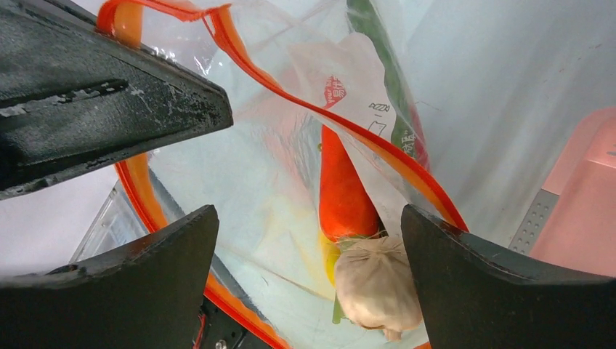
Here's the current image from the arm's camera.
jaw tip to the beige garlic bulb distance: 0.045 metres
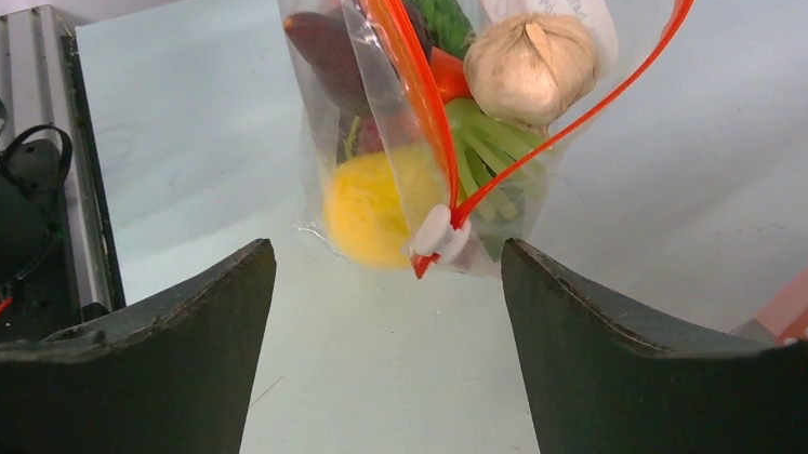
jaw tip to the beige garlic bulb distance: 0.087 metres
